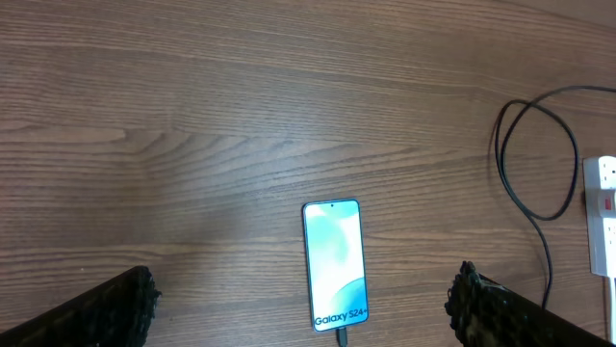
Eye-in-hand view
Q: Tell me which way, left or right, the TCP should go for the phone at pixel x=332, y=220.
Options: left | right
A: right
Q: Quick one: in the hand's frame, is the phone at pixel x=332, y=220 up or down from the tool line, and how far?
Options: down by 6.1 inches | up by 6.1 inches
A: down by 6.1 inches
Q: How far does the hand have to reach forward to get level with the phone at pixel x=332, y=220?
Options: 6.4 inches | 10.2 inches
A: 10.2 inches
